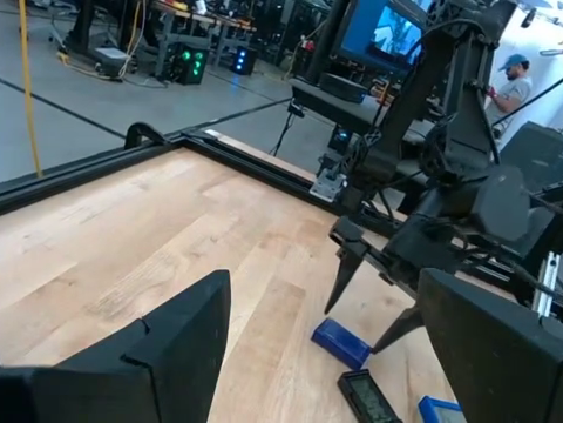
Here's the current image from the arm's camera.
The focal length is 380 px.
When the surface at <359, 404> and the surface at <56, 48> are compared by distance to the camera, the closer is the surface at <359, 404>.
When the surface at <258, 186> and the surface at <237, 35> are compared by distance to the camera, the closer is the surface at <258, 186>.
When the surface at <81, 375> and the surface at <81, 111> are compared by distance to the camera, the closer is the surface at <81, 375>.
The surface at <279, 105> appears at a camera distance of 16.8 feet.
